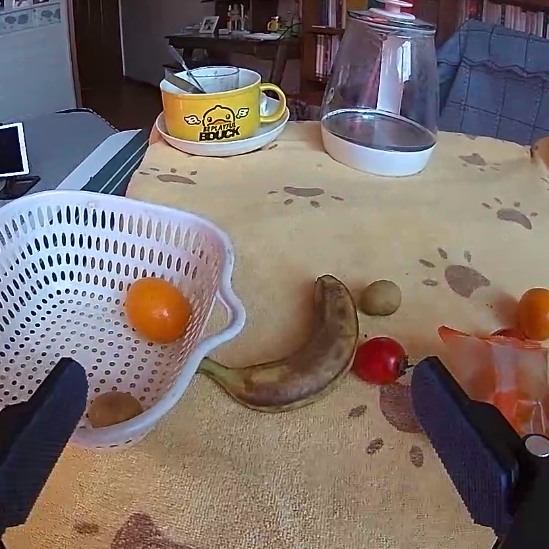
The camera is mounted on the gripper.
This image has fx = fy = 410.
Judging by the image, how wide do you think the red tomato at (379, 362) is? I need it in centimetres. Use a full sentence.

In reality, the red tomato at (379, 362) is 3.1 centimeters wide.

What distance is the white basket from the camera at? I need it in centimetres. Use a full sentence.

Along the camera's viewing axis, the white basket is 26.6 centimeters out.

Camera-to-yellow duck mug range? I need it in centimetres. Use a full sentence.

The image puts the yellow duck mug at a depth of 47.4 centimeters.

